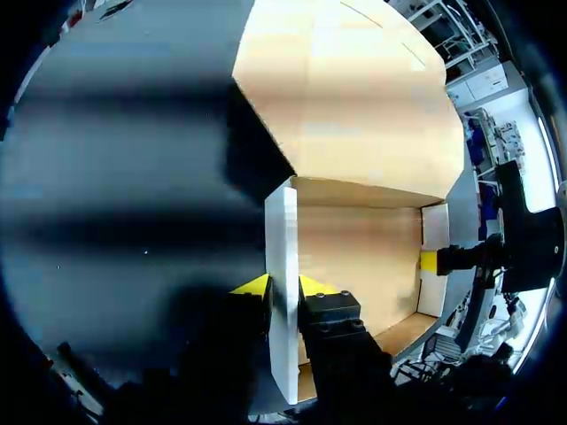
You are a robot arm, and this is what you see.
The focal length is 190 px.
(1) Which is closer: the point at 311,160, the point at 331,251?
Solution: the point at 311,160
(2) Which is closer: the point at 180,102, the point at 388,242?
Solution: the point at 180,102
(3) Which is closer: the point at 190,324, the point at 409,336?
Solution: the point at 190,324
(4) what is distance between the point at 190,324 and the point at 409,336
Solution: ~19.6 cm
